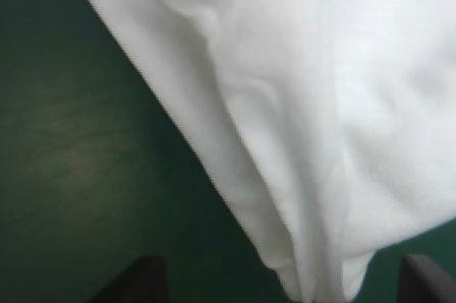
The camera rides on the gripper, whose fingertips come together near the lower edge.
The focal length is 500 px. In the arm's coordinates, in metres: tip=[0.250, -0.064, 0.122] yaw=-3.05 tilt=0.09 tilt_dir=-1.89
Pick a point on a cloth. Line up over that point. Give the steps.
Cloth: at (361, 89)
Spot straight below the gripper: (284, 248)
Offset right in the picture ≈ 0.022 m
Offset up in the picture ≈ 0.043 m
Picture right, in the arm's axes = (cos(yaw), sin(yaw)) = (cos(-3.05), sin(-3.05)) = (-0.996, -0.091)
Picture up, in the arm's axes = (-sin(yaw), cos(yaw)) = (0.091, -0.996)
Move = offset right × picture right + offset up × picture up = 0.022 × (-0.996, -0.091) + 0.043 × (0.091, -0.996) = (-0.018, -0.045) m
New position = tip + move = (0.250, -0.064) + (-0.018, -0.045) = (0.232, -0.109) m
Length of the move = √((-0.018)² + (-0.045)²) = 0.048 m
Already lined up (within 0.02 m)? 0.048 ≥ 0.02, so no
